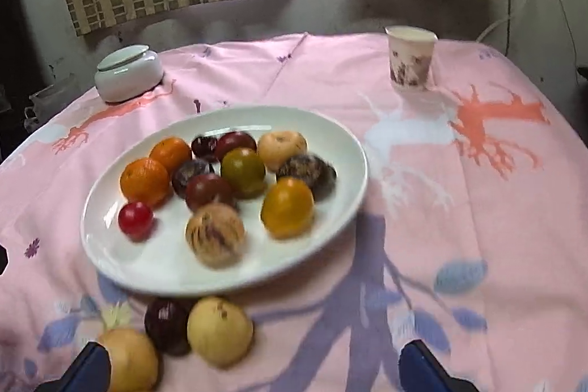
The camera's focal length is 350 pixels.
If the oval white glazed plate located at (162, 265) were pushed directly away from the centre of the photo, which way would it move in the image, left or right?
Options: left | right
left
Would it be wrong to say the part of the oval white glazed plate located at (162, 265) is in the right half of the picture?
Options: no | yes
yes
